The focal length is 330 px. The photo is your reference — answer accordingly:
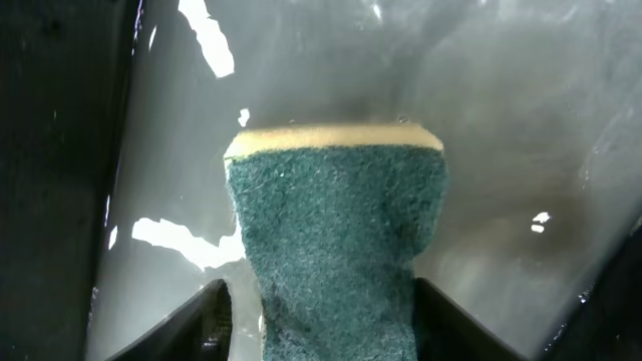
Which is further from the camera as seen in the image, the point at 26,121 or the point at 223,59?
the point at 223,59

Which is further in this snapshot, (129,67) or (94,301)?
(94,301)

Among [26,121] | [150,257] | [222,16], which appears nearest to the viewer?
[26,121]

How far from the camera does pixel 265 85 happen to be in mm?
99

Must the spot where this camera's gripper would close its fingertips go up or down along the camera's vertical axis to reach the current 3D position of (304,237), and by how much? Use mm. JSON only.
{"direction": "up", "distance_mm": 19}

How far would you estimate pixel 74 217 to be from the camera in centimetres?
9.5

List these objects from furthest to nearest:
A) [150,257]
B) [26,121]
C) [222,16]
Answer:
[150,257]
[222,16]
[26,121]

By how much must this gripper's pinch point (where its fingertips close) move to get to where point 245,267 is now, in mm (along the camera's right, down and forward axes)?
(-27, -3, 23)

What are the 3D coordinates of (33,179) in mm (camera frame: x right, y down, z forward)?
(-69, 0, 77)

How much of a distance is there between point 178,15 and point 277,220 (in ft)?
0.21

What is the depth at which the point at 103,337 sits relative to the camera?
12.7 centimetres

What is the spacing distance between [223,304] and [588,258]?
4.98 inches

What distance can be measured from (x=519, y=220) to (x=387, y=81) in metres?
0.07

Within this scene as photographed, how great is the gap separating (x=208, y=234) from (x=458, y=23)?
104 millimetres

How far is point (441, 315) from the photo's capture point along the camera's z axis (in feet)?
0.23

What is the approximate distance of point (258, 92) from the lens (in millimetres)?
99

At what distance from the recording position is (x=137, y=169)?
0.349 feet

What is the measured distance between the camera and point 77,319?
0.11 m

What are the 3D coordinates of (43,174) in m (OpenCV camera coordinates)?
(-0.068, -0.002, 0.079)

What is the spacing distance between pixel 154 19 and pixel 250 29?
0.03m

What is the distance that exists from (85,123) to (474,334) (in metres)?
0.11

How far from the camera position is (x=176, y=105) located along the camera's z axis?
10.0 cm

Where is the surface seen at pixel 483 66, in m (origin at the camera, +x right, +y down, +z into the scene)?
(0.048, -0.034, 0.097)

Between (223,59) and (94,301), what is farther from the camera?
(94,301)

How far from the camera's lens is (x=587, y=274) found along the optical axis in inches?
4.65

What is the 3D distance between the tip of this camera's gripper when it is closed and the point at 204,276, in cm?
4.8

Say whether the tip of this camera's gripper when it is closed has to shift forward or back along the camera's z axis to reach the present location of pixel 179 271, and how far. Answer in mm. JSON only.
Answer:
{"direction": "forward", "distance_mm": 23}
